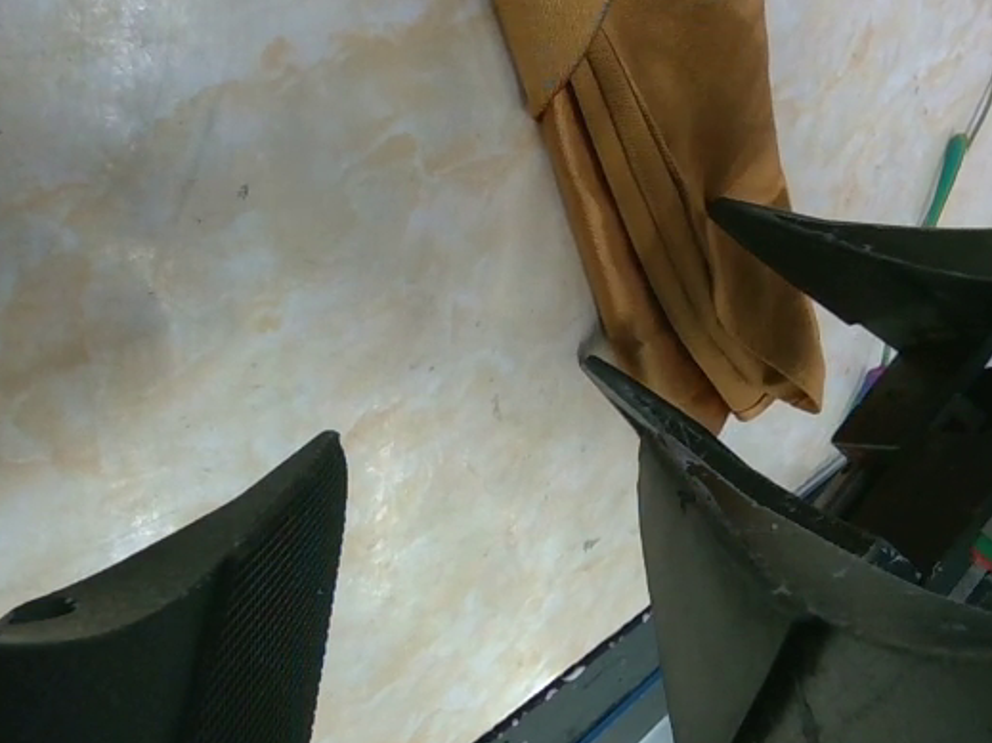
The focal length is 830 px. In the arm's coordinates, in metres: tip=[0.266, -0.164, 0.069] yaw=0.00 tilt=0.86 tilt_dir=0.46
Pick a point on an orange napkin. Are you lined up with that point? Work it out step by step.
Orange napkin: at (656, 27)
Where the gripper would land if lowered vertically: (307, 344)
Error right in the image ≈ 0.107 m
Error up in the image ≈ 0.056 m
Image right, in the arm's axes = (cos(yaw), sin(yaw)) = (cos(0.00), sin(0.00)) = (1.000, 0.000)
Image up, in the arm's axes = (-sin(yaw), cos(yaw)) = (0.000, 1.000)
Move = error right × image right + error up × image up = 0.107 × (1.000, 0.000) + 0.056 × (0.000, 1.000) = (0.107, 0.056) m
Target = tip + move = (0.266, -0.164) + (0.107, 0.056) = (0.373, -0.108) m
Distance to move = √(0.107² + 0.056²) = 0.121 m
Lined up (within 0.02 m)? 0.121 ≥ 0.02, so no
